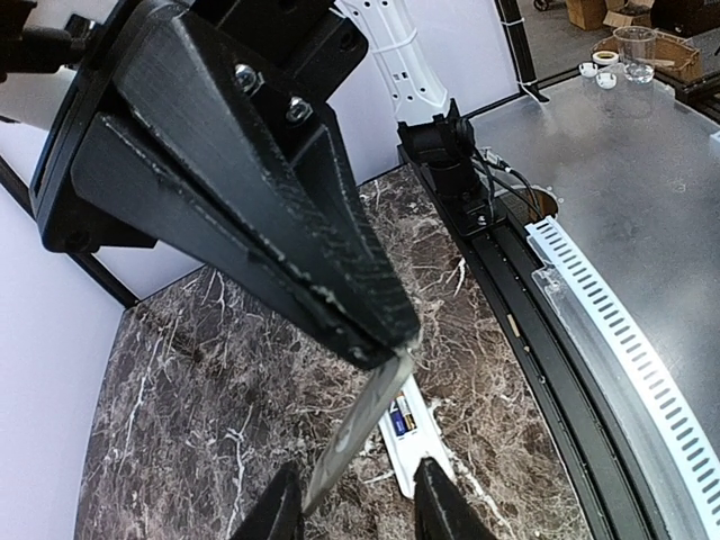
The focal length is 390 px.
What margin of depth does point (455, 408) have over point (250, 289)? ~27.8 centimeters.
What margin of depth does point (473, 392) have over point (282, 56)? ~25.3 centimeters.
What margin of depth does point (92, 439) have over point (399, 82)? ~15.1 centimeters.
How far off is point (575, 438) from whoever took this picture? ~27.6 centimeters.
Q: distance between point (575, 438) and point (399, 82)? ~40.0 centimeters.
